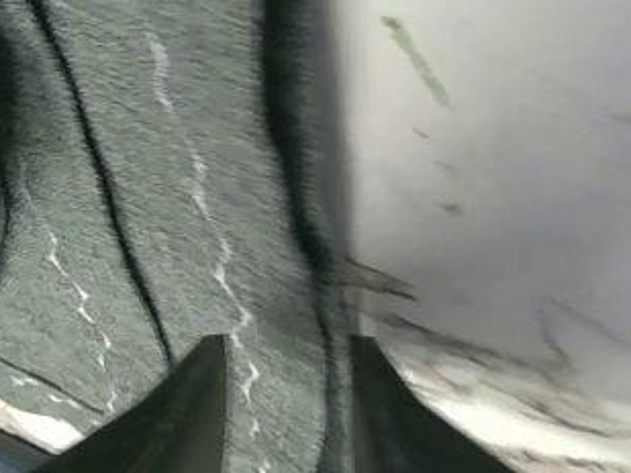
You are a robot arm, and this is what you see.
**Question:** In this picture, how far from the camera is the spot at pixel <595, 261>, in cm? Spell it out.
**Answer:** eleven centimetres

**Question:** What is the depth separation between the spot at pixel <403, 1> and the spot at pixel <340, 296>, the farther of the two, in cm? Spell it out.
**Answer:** five centimetres

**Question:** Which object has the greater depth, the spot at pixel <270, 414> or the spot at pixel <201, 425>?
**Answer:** the spot at pixel <270, 414>

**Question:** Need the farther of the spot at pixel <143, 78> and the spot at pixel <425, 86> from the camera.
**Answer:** the spot at pixel <143, 78>

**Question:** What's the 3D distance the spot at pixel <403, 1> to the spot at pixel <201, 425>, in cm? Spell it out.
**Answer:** six centimetres

